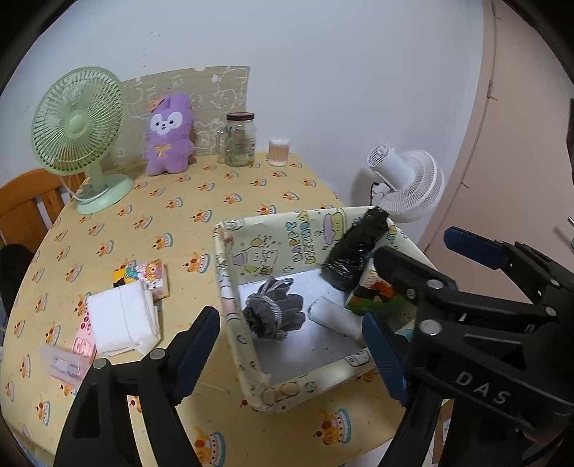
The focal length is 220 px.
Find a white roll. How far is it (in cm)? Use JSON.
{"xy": [334, 316], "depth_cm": 22.3}
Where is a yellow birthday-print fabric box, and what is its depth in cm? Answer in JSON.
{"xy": [237, 298], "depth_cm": 15.1}
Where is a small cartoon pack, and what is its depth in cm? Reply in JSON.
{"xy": [151, 277], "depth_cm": 22.9}
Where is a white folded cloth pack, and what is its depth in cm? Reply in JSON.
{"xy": [122, 316], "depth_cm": 17.3}
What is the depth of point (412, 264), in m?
0.095
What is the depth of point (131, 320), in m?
0.175
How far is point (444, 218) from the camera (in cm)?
99.6
